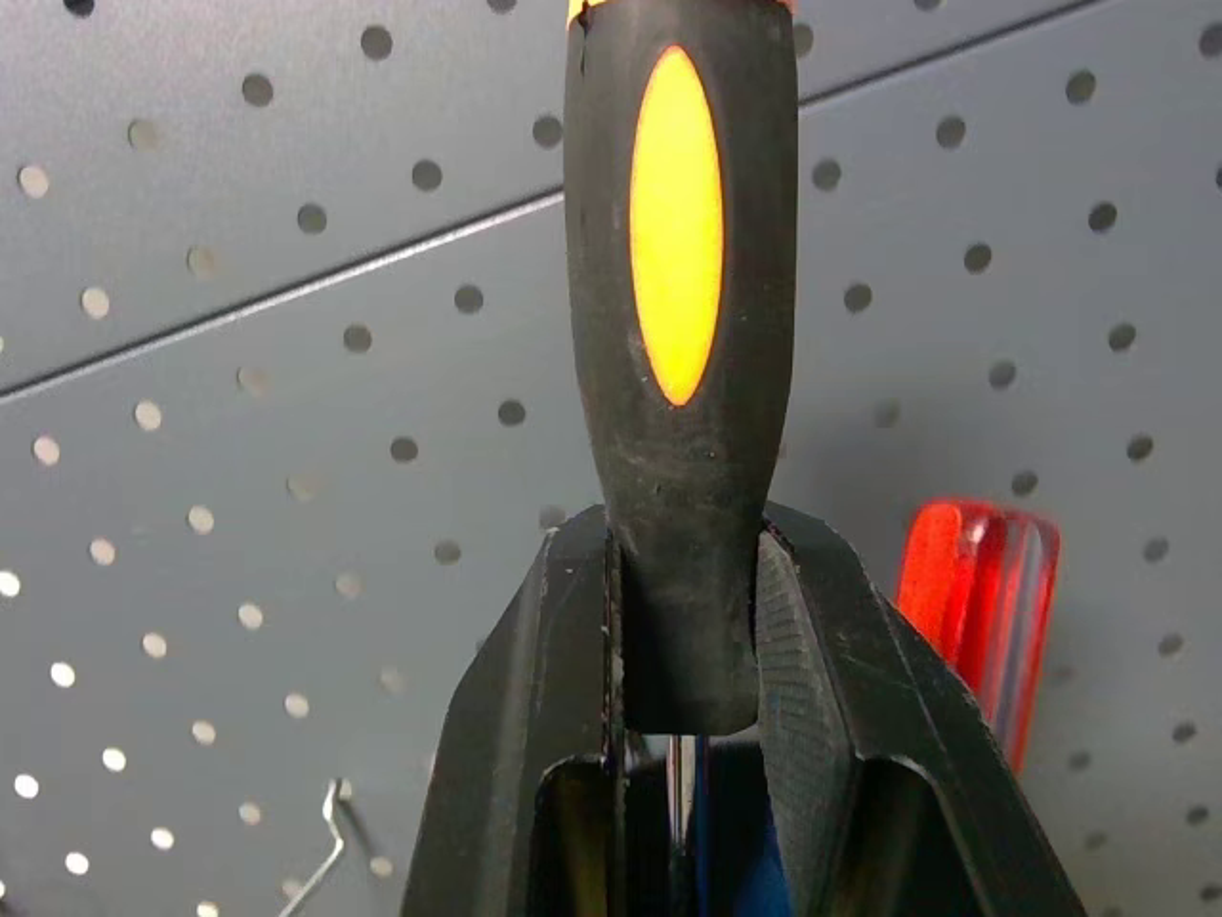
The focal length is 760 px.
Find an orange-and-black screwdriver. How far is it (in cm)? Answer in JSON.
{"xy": [676, 342], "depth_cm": 7.4}
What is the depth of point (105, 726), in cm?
20.1
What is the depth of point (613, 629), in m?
0.071
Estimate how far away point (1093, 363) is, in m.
0.174
